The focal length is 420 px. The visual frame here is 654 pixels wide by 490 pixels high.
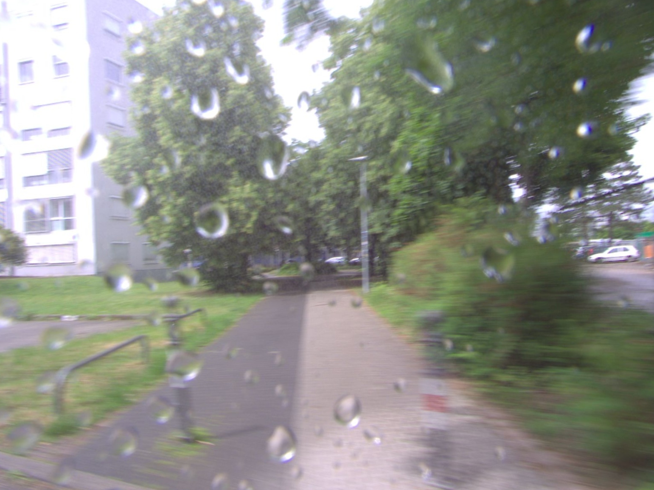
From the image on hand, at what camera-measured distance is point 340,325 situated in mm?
8379

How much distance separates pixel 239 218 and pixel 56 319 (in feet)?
21.6

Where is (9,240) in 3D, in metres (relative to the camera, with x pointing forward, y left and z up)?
(25.59, 18.64, 0.23)

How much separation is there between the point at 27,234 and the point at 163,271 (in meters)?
9.05

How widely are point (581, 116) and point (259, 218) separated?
598 inches

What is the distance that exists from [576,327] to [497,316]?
0.75 metres

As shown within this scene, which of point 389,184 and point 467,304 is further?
point 389,184

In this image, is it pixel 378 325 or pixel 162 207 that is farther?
pixel 162 207

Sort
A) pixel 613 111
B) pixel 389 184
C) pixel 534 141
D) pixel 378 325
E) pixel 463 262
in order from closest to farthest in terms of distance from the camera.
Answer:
pixel 613 111
pixel 534 141
pixel 463 262
pixel 378 325
pixel 389 184

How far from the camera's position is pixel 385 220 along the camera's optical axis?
53.0 feet

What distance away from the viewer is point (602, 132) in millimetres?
2616

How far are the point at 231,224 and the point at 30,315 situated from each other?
6.46 metres

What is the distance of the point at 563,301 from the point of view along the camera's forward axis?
430 centimetres

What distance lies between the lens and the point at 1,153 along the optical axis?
101ft

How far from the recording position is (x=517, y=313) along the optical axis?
4022 mm

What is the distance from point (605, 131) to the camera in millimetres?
2636

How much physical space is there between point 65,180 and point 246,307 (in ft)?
79.2

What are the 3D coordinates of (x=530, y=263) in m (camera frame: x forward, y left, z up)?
(4.08, -2.05, -0.18)

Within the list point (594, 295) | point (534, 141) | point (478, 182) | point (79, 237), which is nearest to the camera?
point (534, 141)

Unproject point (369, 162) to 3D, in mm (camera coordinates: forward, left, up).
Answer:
(15590, -1615, 2984)

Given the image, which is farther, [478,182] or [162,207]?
[162,207]

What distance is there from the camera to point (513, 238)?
17.4ft

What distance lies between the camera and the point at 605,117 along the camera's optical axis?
262cm
